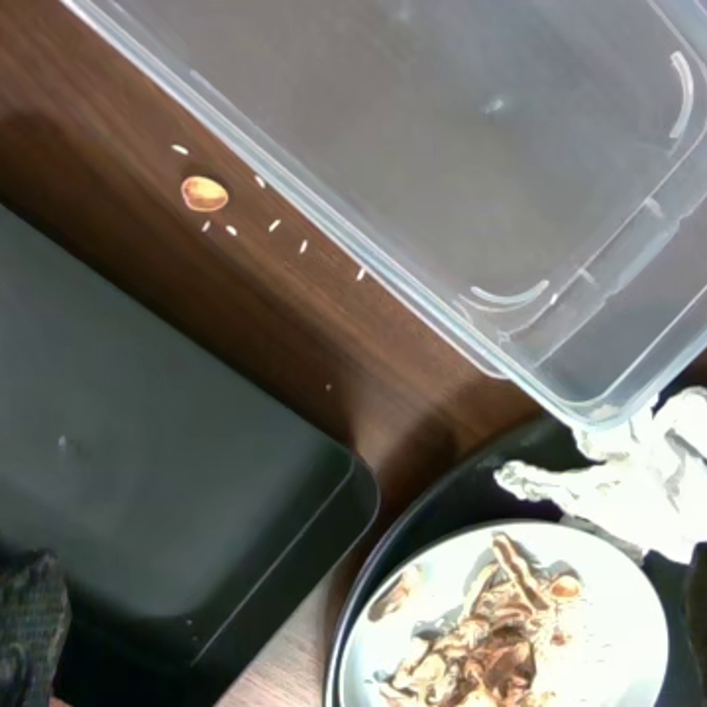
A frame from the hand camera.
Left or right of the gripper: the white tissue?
The white tissue is positioned to the gripper's right.
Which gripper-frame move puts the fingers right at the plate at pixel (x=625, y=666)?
Measured from the fingertips in the gripper frame, the plate at pixel (x=625, y=666) lies 14.5 centimeters right, 25.8 centimeters down and 18.5 centimeters forward.
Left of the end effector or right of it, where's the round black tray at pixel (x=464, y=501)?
With the gripper as reference, the round black tray sits to the right.
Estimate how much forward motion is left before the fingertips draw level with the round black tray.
The forward distance from the fingertips along the gripper's axis to the round black tray is 20.3 centimeters.
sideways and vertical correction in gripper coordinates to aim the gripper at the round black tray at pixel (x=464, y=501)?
In the tool frame, pointing the fingers straight at the round black tray at pixel (x=464, y=501) calls for a shift of 4.5 centimeters right and 15.0 centimeters down.
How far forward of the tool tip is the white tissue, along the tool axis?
The axial distance from the jaws to the white tissue is 18.5 centimeters.
